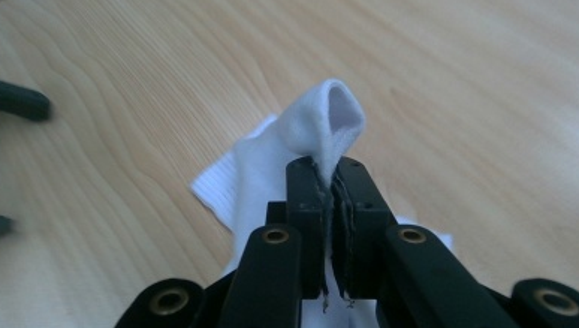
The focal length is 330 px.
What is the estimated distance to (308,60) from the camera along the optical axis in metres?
0.245

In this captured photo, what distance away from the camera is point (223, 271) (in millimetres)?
178

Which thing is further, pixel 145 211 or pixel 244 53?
pixel 244 53

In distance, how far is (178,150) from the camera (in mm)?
218

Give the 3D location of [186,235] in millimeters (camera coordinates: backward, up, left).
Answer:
(-191, -42, 60)

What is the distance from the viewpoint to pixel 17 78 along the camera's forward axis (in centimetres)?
26.0

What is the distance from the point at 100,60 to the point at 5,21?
11.5 cm

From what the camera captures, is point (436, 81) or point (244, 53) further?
point (244, 53)

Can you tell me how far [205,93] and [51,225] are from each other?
0.424 ft

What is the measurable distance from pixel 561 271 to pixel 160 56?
0.297m

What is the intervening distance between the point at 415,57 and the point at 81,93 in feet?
0.829

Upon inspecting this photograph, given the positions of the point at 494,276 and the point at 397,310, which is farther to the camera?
the point at 494,276

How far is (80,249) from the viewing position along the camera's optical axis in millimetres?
193

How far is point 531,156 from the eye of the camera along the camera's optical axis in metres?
0.196

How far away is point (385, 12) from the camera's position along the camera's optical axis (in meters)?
0.262

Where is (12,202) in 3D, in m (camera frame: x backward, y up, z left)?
(-0.211, -0.025, 0.179)

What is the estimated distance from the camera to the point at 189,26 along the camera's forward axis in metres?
0.272
